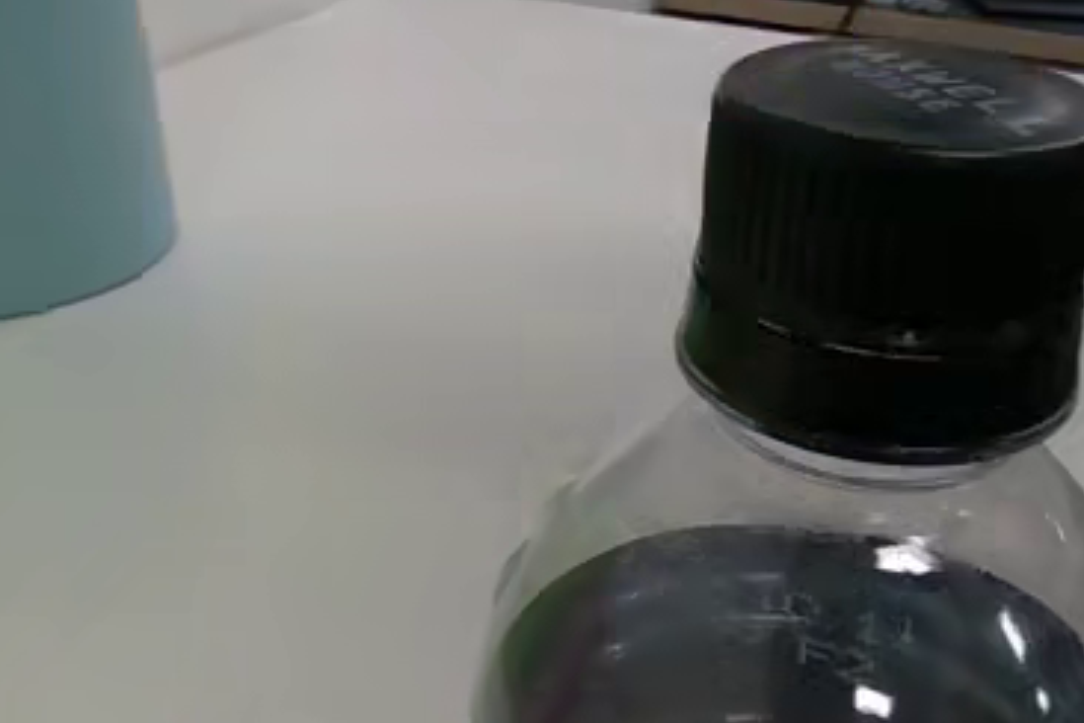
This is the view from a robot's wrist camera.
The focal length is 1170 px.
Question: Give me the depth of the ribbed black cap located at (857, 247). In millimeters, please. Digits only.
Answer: 76

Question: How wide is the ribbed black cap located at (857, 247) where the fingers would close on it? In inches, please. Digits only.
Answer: 1.1

